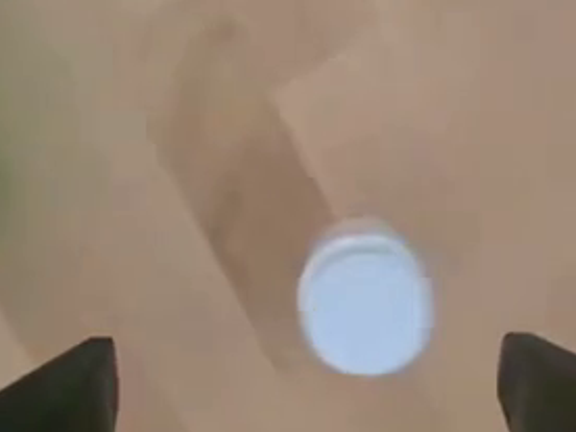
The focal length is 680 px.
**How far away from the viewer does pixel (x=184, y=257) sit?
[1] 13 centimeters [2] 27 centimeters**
2

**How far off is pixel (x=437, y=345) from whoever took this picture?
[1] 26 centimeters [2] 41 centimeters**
1

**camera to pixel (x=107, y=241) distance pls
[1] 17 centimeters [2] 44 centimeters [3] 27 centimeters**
3

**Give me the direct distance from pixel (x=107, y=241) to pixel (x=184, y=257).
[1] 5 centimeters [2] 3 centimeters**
2

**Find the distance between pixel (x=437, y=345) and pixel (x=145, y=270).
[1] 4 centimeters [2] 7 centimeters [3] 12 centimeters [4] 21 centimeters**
3

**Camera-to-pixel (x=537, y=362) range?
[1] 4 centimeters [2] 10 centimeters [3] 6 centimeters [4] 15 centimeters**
2

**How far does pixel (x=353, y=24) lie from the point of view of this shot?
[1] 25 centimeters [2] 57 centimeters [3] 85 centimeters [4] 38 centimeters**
1

